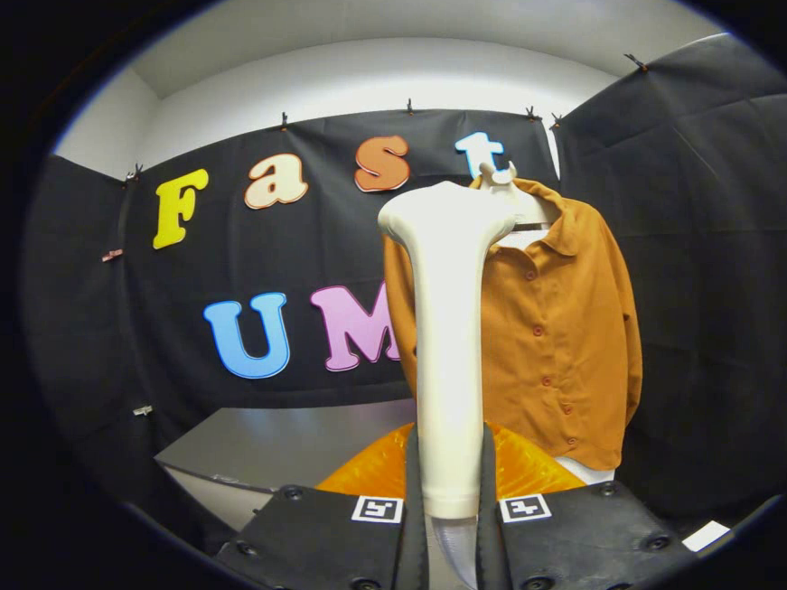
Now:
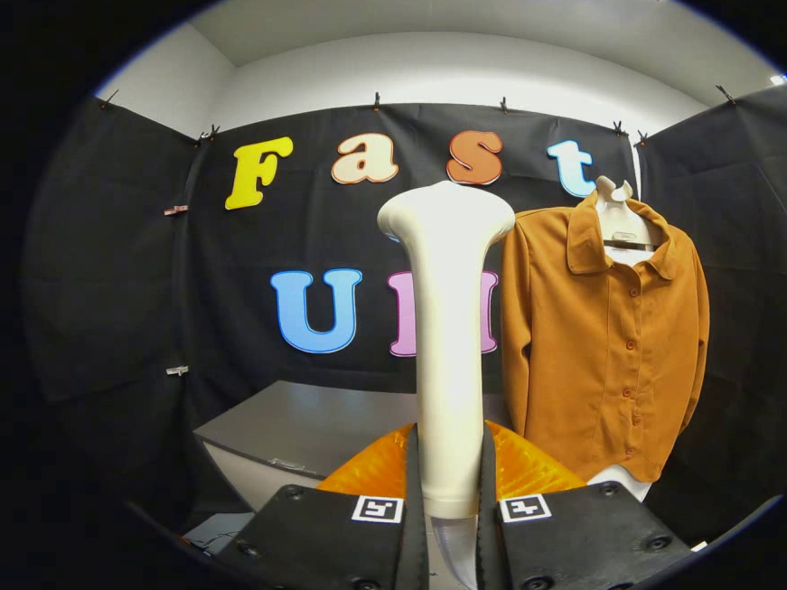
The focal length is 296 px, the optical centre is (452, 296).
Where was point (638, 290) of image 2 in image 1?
[534, 272]
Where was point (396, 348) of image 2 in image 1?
[331, 364]
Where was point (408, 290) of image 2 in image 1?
[335, 305]
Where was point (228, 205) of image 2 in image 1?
[156, 244]
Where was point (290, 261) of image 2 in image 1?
[218, 292]
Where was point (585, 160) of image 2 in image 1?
[497, 149]
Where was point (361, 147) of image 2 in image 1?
[271, 170]
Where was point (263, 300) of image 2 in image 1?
[201, 333]
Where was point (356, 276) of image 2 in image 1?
[280, 298]
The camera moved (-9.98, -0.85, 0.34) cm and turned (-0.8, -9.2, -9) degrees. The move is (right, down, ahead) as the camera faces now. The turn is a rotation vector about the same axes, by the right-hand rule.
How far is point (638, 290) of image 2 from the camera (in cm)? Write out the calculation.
Match in image 1: (534, 272)
Lens distortion: too large to triangulate
Depth ≈ 41.6 cm
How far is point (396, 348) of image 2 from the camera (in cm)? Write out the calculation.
Match in image 1: (331, 364)
Lens distortion: too large to triangulate
Depth ≈ 94.0 cm
